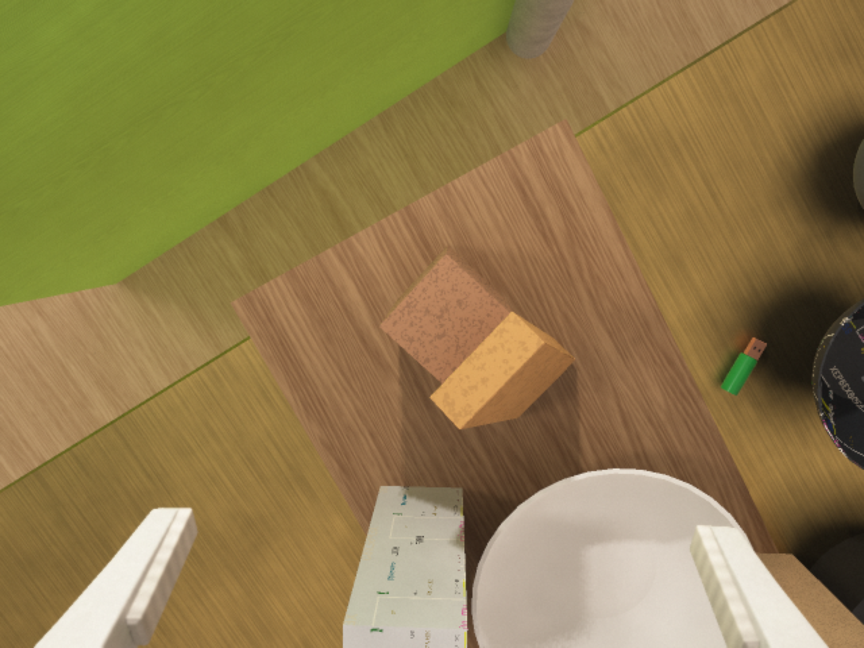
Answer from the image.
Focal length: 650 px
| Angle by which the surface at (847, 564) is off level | 90° |
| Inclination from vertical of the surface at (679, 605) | 53° |
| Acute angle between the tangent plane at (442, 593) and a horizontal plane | 90° |
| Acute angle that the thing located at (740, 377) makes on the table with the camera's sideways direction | 64° |
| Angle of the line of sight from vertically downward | 9° |
